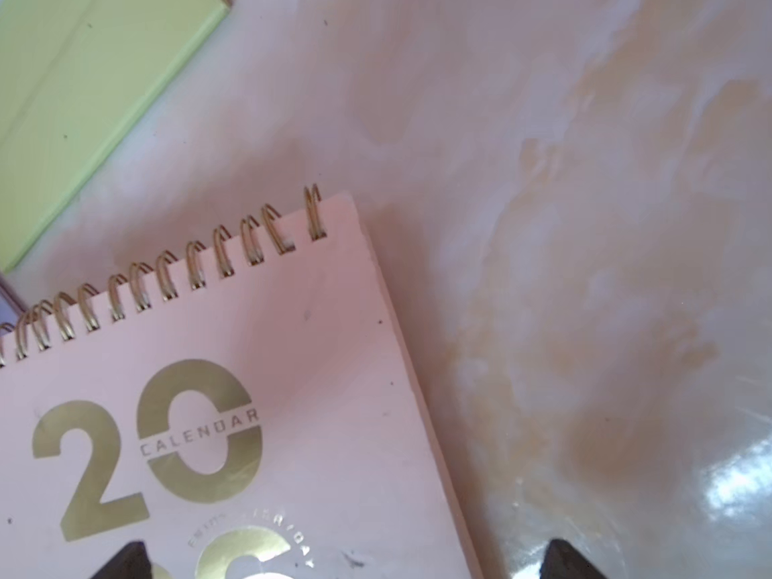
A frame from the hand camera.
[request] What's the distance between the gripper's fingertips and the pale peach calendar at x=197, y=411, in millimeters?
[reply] About 53 mm.
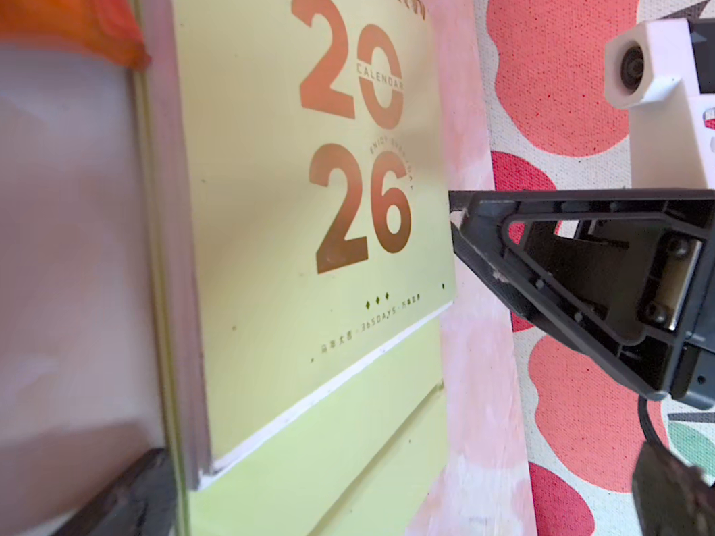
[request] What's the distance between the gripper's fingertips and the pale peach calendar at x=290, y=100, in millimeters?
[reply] About 85 mm.
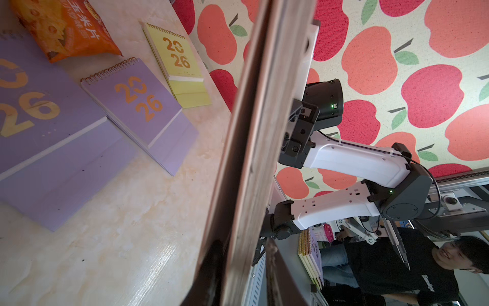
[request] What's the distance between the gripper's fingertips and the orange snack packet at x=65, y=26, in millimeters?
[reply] About 383 mm.
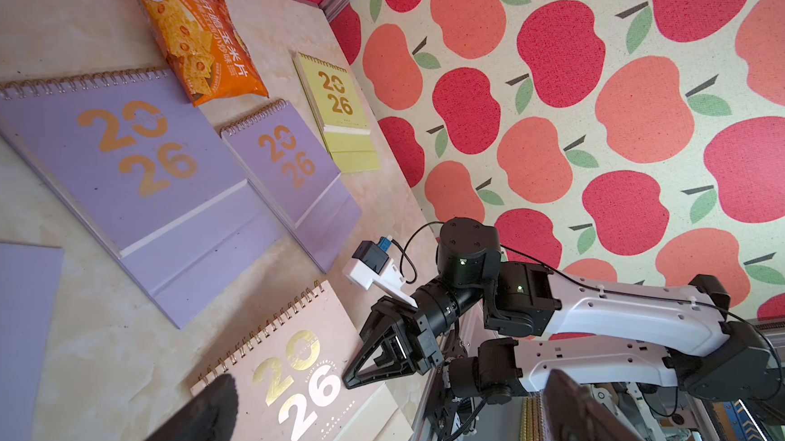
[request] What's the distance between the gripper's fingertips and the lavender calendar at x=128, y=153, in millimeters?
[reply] About 323 mm.
